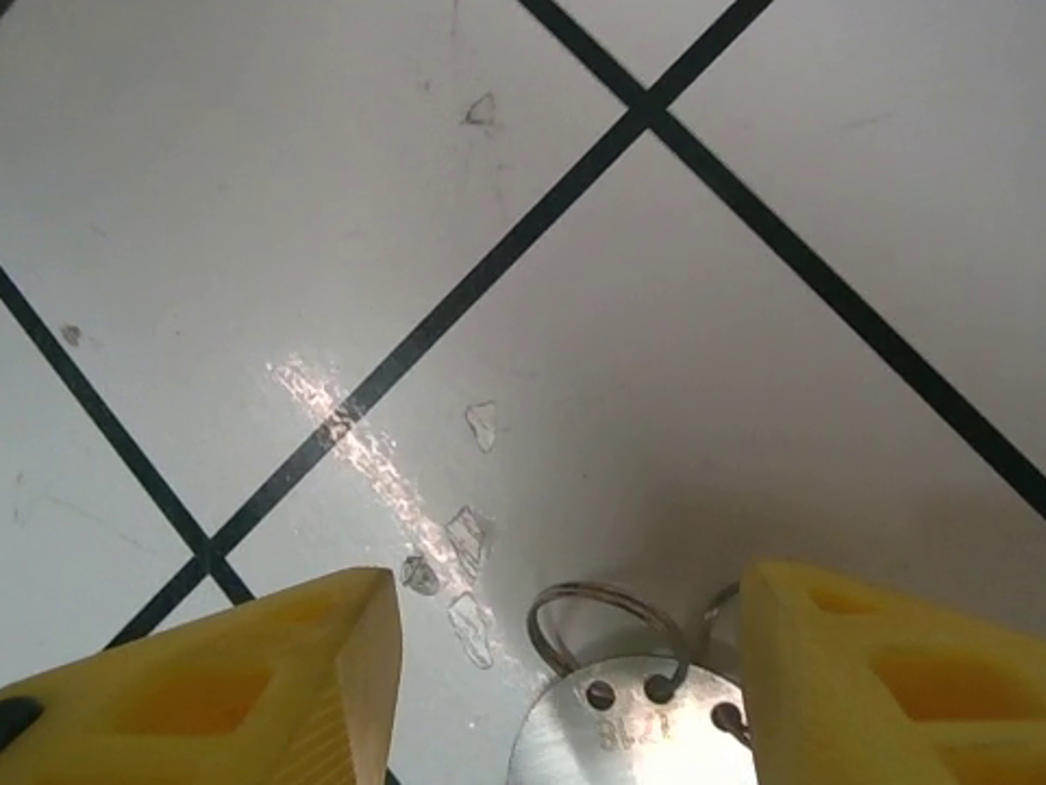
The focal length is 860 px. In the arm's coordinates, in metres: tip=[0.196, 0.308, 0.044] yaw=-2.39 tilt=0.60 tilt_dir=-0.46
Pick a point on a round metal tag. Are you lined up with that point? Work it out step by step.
Round metal tag: at (618, 744)
Spot straight below the gripper: (616, 549)
Error right in the picture ~ -0.001 m
Error up in the picture ~ -0.028 m
Picture right, in the arm's axes = (cos(yaw), sin(yaw)) = (cos(-2.39), sin(-2.39)) = (-0.731, -0.683)
Picture up, in the arm's axes = (-sin(yaw), cos(yaw)) = (0.683, -0.731)
Move = error right * picture right + error up * picture up = -0.001 * (-0.731, -0.683) + (-0.028) * (0.683, -0.731) = (-0.018, 0.021) m
Target = tip + move = (0.196, 0.308) + (-0.018, 0.021) = (0.178, 0.329) m
Length of the move = sqrt((-0.018)**2 + 0.021**2) = 0.028 m
Lined up (within 0.02 m)? 0.028 >= 0.02, so no
